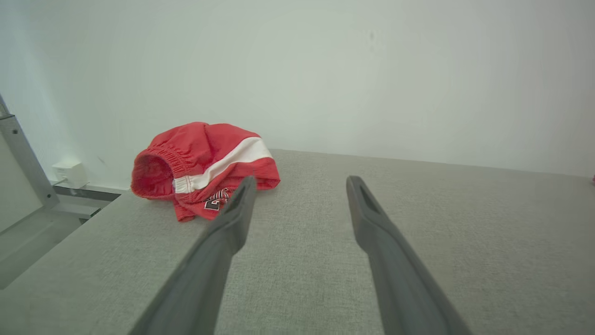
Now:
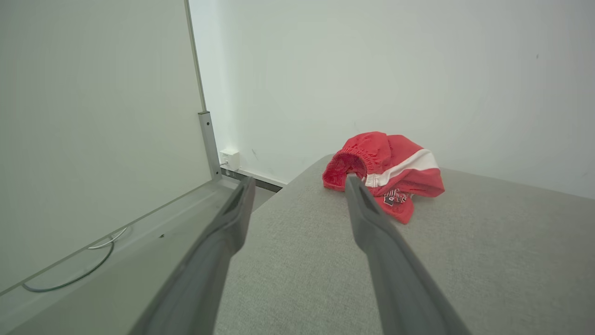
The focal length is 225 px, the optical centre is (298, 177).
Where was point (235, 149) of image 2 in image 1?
[75, 160]
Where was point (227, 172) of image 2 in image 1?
[71, 191]
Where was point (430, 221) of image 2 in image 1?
[264, 218]
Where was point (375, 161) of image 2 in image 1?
[186, 159]
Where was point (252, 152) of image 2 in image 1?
[99, 161]
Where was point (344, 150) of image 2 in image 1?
[146, 150]
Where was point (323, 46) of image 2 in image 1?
[158, 24]
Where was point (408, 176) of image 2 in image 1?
[234, 171]
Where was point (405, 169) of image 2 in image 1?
[231, 164]
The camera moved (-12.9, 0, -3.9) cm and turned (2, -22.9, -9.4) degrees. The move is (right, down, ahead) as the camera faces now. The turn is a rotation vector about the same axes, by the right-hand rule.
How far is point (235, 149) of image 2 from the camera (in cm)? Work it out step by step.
Match in image 1: (75, 160)
Lens distortion: too large to triangulate
Depth by eye ≈ 107.2 cm
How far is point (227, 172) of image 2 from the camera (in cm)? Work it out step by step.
Match in image 1: (71, 191)
Lens distortion: too large to triangulate
Depth by eye ≈ 106.9 cm
